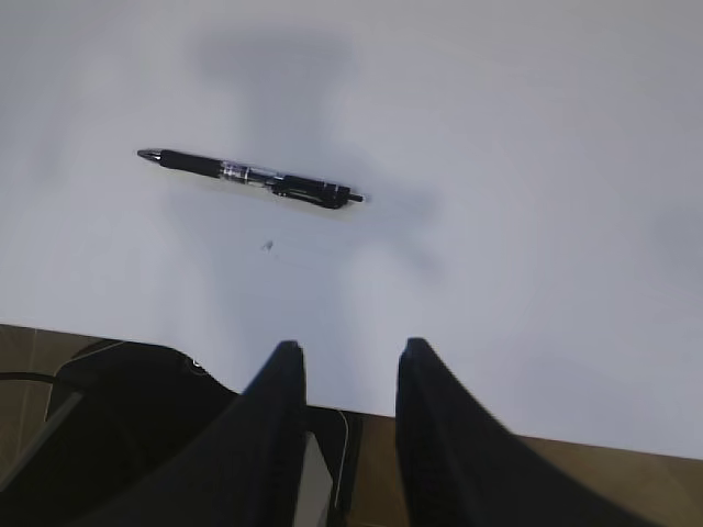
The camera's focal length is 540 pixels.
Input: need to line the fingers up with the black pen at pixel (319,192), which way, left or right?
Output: left
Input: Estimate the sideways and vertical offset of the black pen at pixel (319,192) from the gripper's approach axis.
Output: 1.4 centimetres left, 3.9 centimetres down
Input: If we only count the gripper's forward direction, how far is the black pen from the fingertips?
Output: 22.5 centimetres
